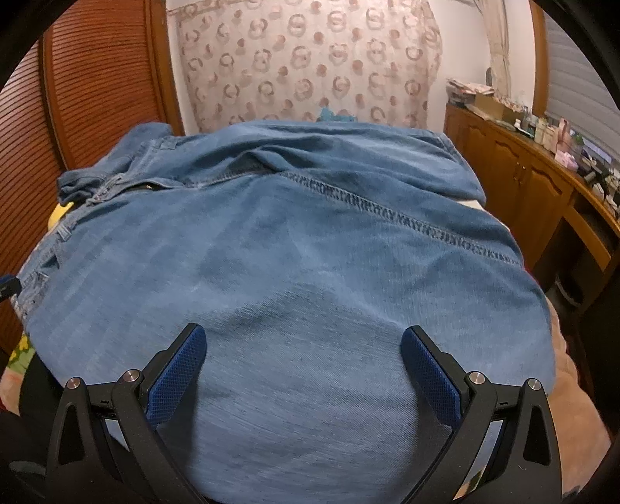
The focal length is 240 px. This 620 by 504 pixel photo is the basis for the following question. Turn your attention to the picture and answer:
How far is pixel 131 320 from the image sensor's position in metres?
0.12

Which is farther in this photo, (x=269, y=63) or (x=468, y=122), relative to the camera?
(x=269, y=63)

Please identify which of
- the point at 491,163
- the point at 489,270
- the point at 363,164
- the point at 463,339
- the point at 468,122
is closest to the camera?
the point at 463,339

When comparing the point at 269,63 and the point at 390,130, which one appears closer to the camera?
the point at 390,130

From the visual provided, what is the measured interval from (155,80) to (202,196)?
1348mm

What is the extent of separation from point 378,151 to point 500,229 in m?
0.19

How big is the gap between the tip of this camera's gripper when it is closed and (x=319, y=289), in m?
0.02

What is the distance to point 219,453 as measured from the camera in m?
0.08

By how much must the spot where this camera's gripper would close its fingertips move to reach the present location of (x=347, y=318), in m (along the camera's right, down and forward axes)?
(0.022, -0.004, -0.008)

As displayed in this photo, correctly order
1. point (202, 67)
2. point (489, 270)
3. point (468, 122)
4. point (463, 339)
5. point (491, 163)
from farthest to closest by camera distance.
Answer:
point (202, 67) → point (468, 122) → point (491, 163) → point (489, 270) → point (463, 339)

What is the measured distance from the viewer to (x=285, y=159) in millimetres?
232

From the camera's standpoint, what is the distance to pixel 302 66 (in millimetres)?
1517

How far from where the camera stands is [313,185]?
0.655 feet

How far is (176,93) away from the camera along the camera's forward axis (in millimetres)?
1654

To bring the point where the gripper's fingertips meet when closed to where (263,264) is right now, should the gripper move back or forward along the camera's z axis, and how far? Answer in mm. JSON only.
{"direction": "forward", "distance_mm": 22}

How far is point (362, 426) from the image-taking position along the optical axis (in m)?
0.08

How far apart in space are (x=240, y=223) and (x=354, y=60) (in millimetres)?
2059

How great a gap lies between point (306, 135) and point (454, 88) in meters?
2.08

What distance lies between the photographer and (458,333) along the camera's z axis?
4.37 inches

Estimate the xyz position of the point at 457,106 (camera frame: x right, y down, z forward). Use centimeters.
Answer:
(125.5, -122.2, 135.7)

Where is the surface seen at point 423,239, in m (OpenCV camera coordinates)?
(0.088, -0.012, 0.159)

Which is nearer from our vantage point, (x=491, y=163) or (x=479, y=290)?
(x=479, y=290)

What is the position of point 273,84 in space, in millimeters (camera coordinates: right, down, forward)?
(-258, -1469, 1646)

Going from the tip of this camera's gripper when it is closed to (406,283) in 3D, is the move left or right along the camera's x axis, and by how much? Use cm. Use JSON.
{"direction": "right", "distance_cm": 6.2}

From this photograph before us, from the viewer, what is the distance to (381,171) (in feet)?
0.71

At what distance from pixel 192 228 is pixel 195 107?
233.2 centimetres

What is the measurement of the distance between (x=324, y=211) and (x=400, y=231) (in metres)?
0.06
